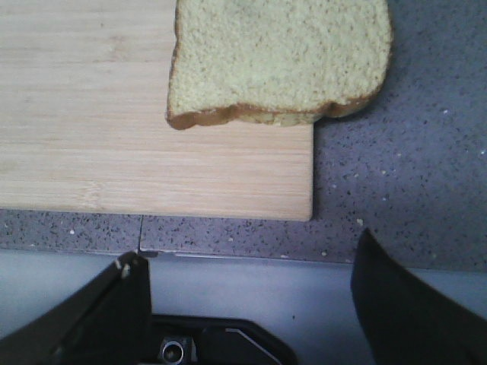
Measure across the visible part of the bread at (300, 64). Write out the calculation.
Real size ≈ 13.6 cm
Opposite edges: (172, 64), (387, 64)
Apparent size = 387 − 172 = 215 px
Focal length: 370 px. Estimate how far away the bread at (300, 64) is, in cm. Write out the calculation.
Depth = focal length × real size ÷ apparent size = 370 × 13.6 ÷ 215 = 23.4 cm
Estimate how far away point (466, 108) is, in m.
0.25
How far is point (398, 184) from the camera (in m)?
0.24
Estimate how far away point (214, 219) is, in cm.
25.1
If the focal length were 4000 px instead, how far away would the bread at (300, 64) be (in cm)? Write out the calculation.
Depth = focal length × real size ÷ apparent size = 4000 × 13.6 ÷ 215 = 253.0 cm
